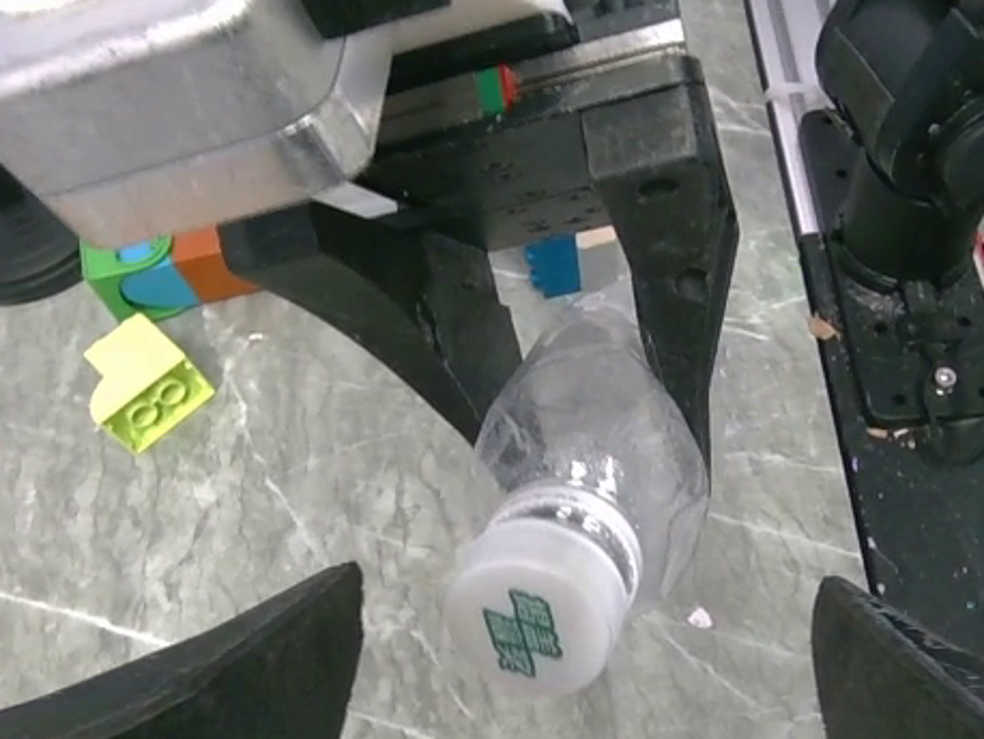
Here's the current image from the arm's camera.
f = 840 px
Prompt: Give me the width of the white cap at pixel (540,598), please. Use cm. Use a full sentence.
Response: The real width of the white cap at pixel (540,598) is roughly 2.9 cm.

Prompt: Give me the width of the yellow-green block, please. Use cm. Use a full sentence.
Response: The real width of the yellow-green block is roughly 4.7 cm.

Prompt: So how far away from us is the bottle in this picture? Use cm. Use a full sentence.
Response: The estimated depth of the bottle from the camera is 17.0 cm.

